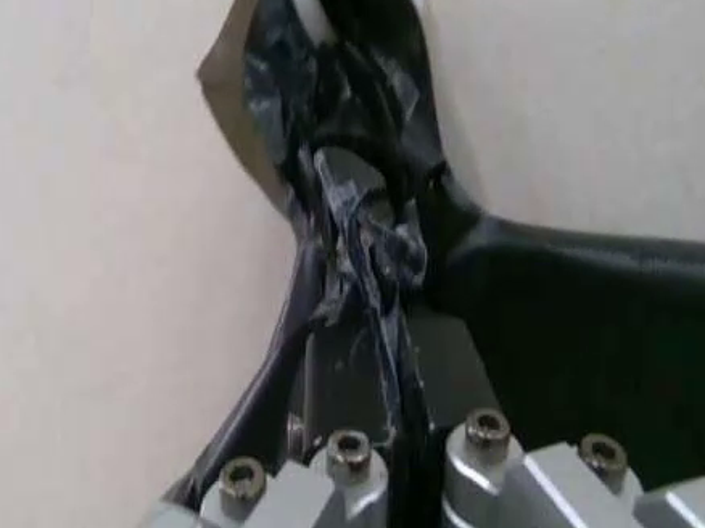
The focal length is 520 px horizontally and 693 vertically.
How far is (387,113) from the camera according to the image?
0.447 ft

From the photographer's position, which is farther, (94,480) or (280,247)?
(94,480)

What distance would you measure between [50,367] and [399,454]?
0.21 meters

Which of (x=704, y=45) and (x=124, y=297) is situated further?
(x=124, y=297)

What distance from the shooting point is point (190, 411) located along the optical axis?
0.21 metres

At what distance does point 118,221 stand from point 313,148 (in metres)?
0.12

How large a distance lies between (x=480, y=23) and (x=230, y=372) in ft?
0.42

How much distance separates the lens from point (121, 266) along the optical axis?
0.22 m

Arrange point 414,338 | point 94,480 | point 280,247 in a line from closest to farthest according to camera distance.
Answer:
1. point 414,338
2. point 280,247
3. point 94,480

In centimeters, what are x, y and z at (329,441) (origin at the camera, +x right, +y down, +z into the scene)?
(-0.4, 2.3, 8.9)

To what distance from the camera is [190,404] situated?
8.38 inches

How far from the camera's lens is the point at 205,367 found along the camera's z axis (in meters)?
0.21

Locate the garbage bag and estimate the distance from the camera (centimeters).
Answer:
(362, 245), 12.6 centimeters

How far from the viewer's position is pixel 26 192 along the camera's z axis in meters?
0.23

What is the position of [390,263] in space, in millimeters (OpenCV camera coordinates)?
(9, 0, 126)

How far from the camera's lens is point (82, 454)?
0.781 feet

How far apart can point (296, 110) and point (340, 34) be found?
1.8 centimetres

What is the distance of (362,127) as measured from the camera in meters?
0.14
